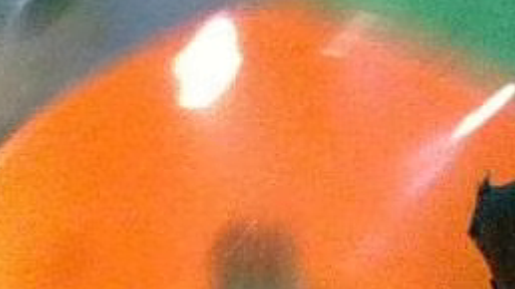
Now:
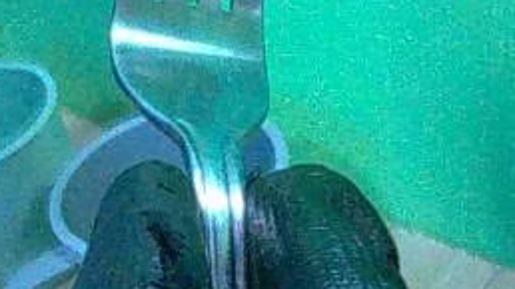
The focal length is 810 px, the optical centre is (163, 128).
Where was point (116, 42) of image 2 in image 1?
moved
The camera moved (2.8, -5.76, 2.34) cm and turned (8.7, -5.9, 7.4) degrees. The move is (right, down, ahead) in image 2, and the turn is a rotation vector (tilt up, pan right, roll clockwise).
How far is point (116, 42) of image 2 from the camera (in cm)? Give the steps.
Same point in image 1: it moved, so can't triangulate
Depth by eye: about 12.1 cm
